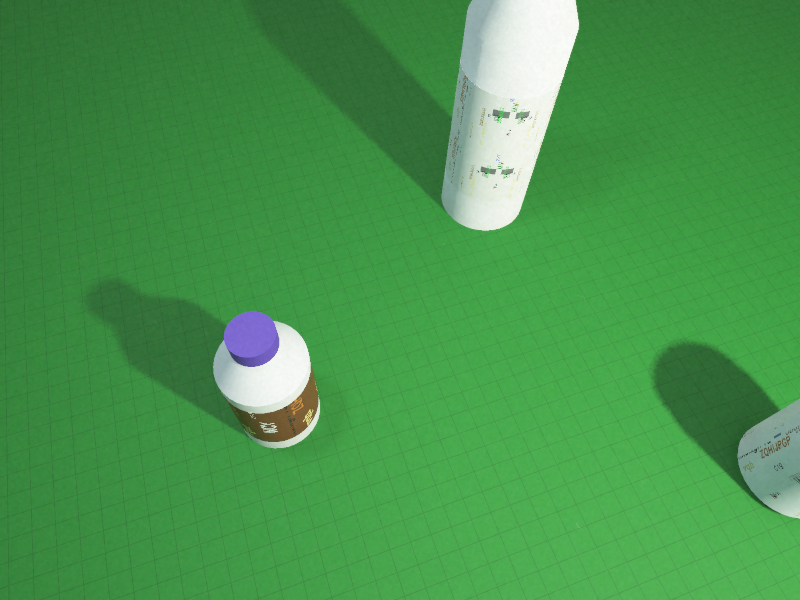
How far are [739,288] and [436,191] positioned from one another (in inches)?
11.13

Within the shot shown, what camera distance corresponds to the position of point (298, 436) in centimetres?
42.4

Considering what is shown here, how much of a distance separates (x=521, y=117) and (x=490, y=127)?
24 millimetres

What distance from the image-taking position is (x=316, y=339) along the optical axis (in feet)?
1.57

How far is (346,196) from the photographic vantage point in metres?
0.56

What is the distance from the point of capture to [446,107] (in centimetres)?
62.2

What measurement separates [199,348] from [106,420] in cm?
8.4

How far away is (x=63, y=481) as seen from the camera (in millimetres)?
414

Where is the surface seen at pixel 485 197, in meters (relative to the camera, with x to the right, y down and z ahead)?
(0.073, -0.087, 0.501)

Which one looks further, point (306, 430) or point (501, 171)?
point (501, 171)

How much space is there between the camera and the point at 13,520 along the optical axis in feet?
1.31

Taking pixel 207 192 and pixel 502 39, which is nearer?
pixel 502 39

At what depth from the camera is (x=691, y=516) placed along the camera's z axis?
41.6cm

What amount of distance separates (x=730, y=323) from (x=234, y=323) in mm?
406

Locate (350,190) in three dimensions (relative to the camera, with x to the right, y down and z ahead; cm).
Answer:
(-4.7, -10.4, 55.9)

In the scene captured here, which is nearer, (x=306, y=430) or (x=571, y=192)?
(x=306, y=430)

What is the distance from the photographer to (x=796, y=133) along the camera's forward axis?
619 millimetres

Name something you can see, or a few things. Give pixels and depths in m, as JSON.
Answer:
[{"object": "bottle", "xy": [267, 380], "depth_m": 0.351}]
